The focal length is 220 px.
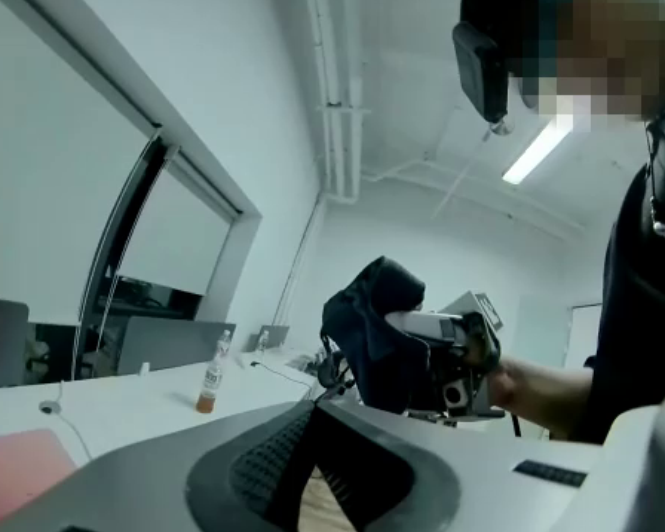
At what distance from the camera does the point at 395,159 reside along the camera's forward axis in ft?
8.838

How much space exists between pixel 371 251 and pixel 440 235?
37.00 inches

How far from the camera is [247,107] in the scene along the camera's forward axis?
1.048 m

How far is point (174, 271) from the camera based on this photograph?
1.038 meters

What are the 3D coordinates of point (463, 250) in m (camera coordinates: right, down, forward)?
(1.708, -0.230, 2.756)

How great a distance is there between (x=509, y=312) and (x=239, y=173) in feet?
10.981

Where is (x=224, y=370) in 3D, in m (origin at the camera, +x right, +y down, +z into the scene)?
(-0.626, 0.607, 1.127)

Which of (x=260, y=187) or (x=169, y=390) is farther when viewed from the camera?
(x=260, y=187)

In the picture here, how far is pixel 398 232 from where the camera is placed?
9.278 feet

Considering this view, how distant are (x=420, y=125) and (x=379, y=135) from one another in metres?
0.473

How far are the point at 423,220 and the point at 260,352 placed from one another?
8.227 feet

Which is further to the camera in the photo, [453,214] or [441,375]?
[453,214]

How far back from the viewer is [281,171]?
1.655 m

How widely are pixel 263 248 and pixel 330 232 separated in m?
1.303

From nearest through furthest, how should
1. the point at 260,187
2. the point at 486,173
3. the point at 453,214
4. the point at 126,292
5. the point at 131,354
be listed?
the point at 131,354 → the point at 126,292 → the point at 260,187 → the point at 486,173 → the point at 453,214

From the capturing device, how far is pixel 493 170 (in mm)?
2323

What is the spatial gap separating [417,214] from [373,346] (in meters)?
3.003

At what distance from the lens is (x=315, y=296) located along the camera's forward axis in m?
2.624

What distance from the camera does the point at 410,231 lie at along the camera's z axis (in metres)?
2.831

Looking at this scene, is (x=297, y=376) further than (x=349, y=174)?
No

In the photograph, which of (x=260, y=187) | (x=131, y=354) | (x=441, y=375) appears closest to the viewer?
(x=441, y=375)

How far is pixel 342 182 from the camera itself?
2.609 m

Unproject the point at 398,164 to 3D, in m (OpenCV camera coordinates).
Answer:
(0.845, -1.299, 2.749)
